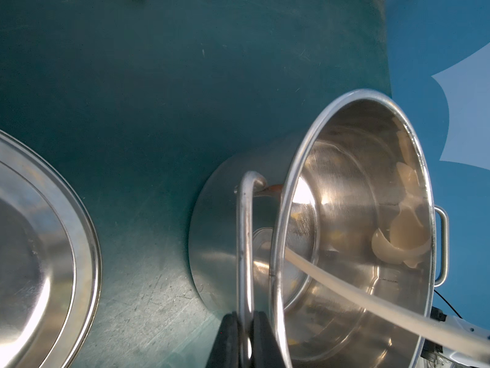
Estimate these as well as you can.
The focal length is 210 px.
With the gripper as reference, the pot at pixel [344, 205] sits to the right.
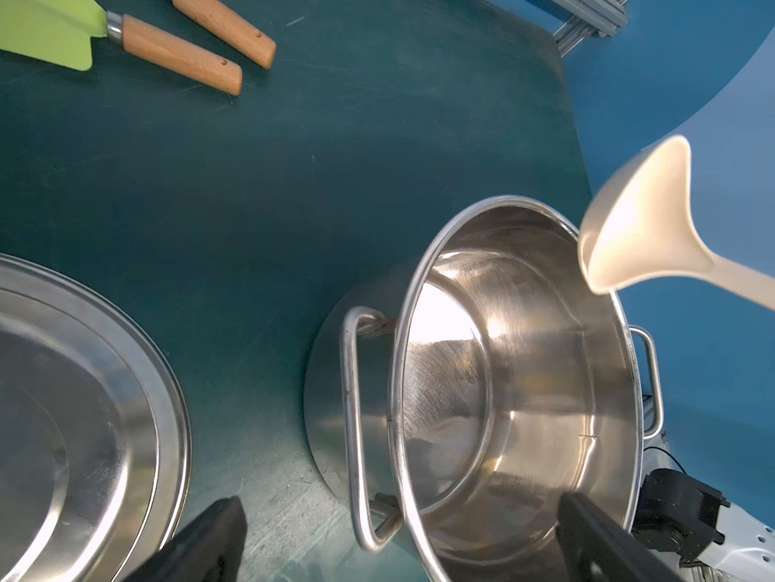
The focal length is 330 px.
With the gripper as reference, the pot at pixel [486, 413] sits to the right.
